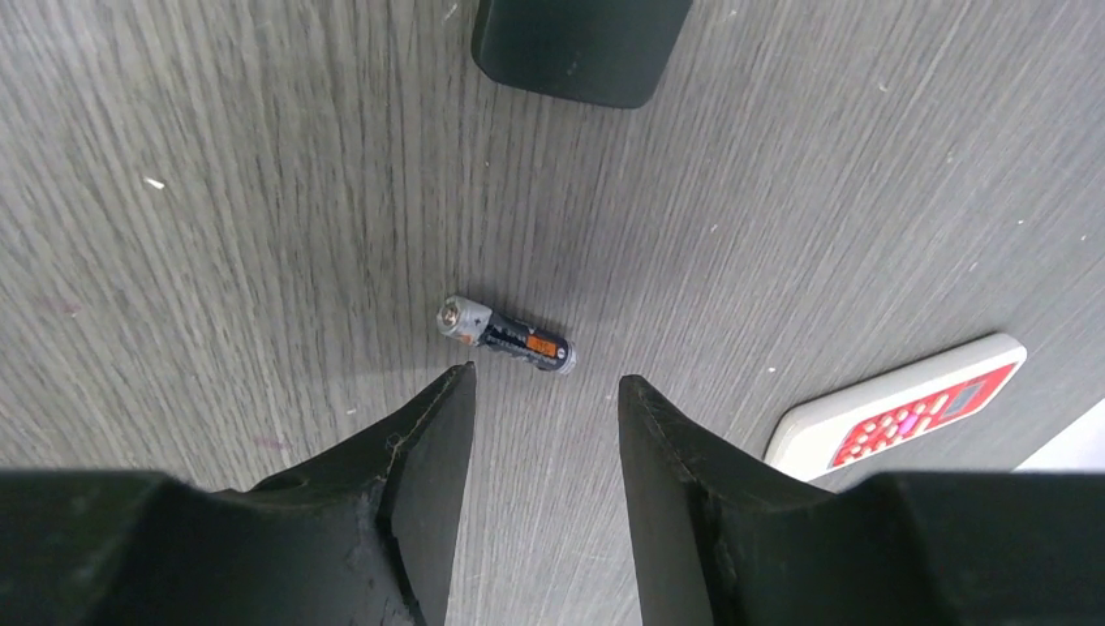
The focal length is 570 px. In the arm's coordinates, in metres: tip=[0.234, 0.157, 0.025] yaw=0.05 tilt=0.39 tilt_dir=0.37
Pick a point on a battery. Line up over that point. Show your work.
Battery: pixel (469, 322)
Going straight down, the gripper lands at: (533, 355)
Gap right in the image: about -0.016 m
Gap up in the image: about 0.018 m
Image right, in the arm's axes = (cos(yaw), sin(yaw)) = (cos(0.05), sin(0.05)) = (0.999, 0.050)
Image up, in the arm's axes = (-sin(yaw), cos(yaw)) = (-0.050, 0.999)
Move = gap right * image right + gap up * image up = -0.016 * (0.999, 0.050) + 0.018 * (-0.050, 0.999) = (-0.017, 0.017) m
New position = tip + move = (0.234, 0.157) + (-0.017, 0.017) = (0.217, 0.174) m
Distance to move = sqrt((-0.017)^2 + 0.017^2) = 0.024 m
Lined up to begin with (within 0.02 m)? 0.024 >= 0.02, so no
